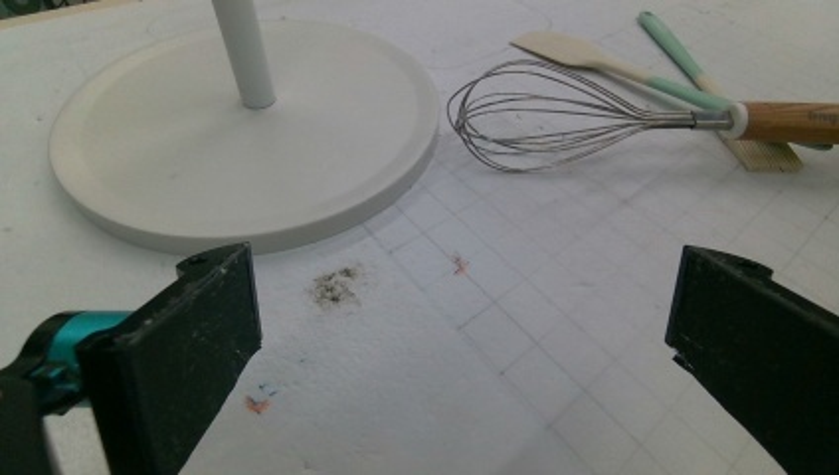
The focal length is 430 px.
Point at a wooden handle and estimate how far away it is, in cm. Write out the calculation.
Location: (782, 121)
Edges: (788, 103), (788, 141)
Apparent span = 141 - 103 = 38 px
Actual span ~ 2.0 cm
Depth = focal length * actual span / apparent span = 430 * 2.0 / 38 = 22.6 cm
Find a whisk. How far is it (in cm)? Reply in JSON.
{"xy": [572, 117], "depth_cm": 27.1}
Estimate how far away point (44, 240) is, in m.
0.19
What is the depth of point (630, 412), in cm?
15.4
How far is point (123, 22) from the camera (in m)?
0.32
